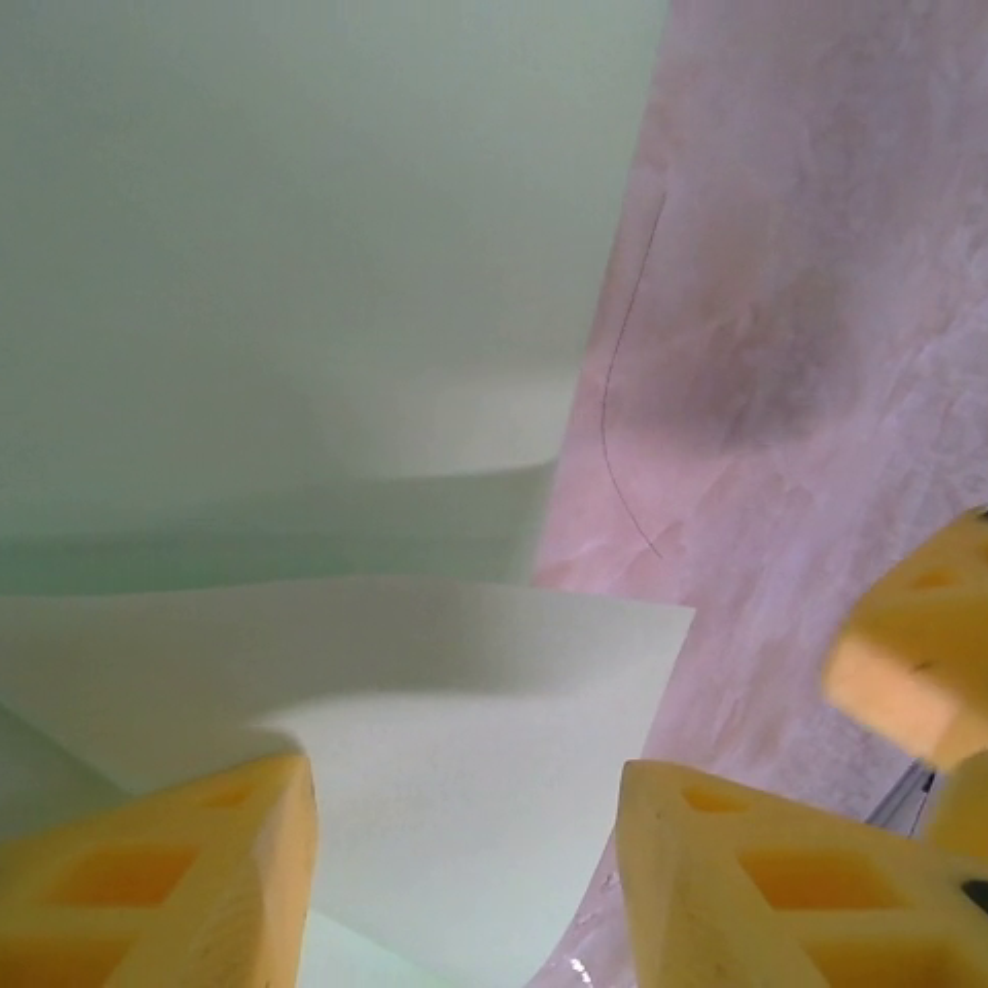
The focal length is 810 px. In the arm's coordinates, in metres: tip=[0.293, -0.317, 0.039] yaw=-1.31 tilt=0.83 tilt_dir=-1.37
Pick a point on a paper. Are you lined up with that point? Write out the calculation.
Paper: pixel (468, 719)
Where the gripper would land if it went straight down: (357, 713)
Error right in the picture ≈ 0.019 m
Error up in the picture ≈ -0.013 m
Picture right, in the arm's axes = (cos(yaw), sin(yaw)) = (cos(-1.31), sin(-1.31)) = (0.258, -0.966)
Picture up, in the arm's axes = (-sin(yaw), cos(yaw)) = (0.966, 0.258)
Move = error right × picture right + error up × picture up = 0.019 × (0.258, -0.966) + (-0.013) × (0.966, 0.258) = (-0.008, -0.022) m
New position = tip + move = (0.293, -0.317) + (-0.008, -0.022) = (0.285, -0.339) m
Length of the move = √((-0.008)² + (-0.022)²) = 0.023 m
Lined up (within 0.02 m)? 0.023 ≥ 0.02, so no
